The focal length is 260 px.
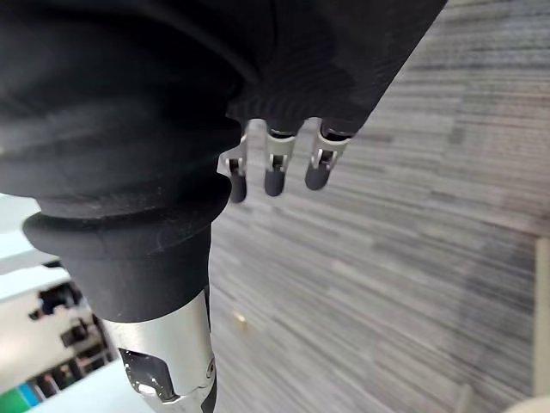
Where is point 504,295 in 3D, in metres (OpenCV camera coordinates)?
(0.523, 0.171, 0.573)

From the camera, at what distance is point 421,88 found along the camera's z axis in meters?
0.553

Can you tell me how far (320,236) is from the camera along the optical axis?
895mm

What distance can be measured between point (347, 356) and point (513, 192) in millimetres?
788

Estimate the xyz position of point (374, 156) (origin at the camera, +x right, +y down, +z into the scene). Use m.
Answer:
(0.276, -0.160, 0.674)

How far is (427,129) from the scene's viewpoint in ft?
1.874

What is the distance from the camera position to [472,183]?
0.548 metres

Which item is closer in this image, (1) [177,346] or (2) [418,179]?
(1) [177,346]

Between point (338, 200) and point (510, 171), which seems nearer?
point (510, 171)

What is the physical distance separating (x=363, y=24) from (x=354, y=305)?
37.12 inches

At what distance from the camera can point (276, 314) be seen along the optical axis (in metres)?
1.277

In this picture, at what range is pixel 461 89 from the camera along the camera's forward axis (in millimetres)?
510

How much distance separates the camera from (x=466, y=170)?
0.549m

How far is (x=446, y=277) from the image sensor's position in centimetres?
64.8

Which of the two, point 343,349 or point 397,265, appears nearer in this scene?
point 397,265

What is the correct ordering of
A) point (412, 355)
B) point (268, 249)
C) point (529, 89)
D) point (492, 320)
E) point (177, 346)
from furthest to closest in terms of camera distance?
point (268, 249)
point (412, 355)
point (492, 320)
point (529, 89)
point (177, 346)

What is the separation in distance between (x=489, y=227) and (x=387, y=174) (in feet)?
0.789

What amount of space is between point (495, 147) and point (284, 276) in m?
0.817

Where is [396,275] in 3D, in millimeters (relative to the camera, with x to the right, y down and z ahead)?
(368, 164, 745)

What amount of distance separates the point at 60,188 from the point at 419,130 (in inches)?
26.98

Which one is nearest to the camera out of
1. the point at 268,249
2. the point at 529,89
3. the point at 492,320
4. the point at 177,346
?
the point at 177,346

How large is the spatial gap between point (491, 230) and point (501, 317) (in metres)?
0.211

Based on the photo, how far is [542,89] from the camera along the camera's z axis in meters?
0.431
